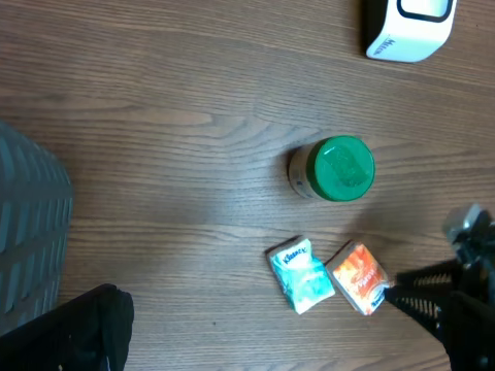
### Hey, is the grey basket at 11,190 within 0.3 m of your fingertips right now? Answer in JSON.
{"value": true}

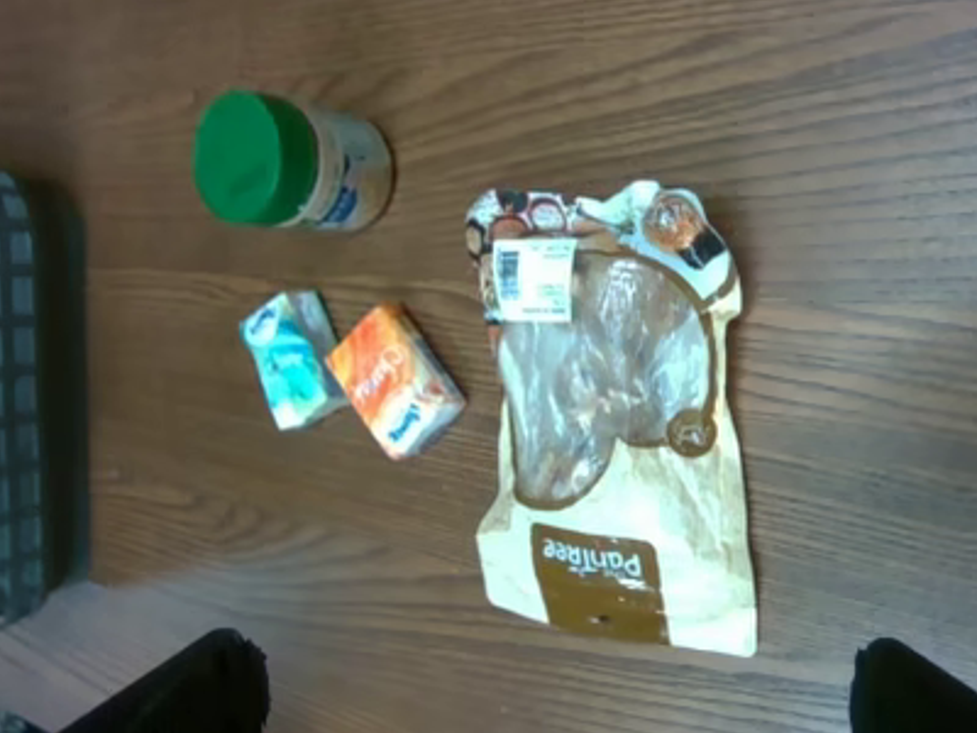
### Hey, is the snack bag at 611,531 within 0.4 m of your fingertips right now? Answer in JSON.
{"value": true}

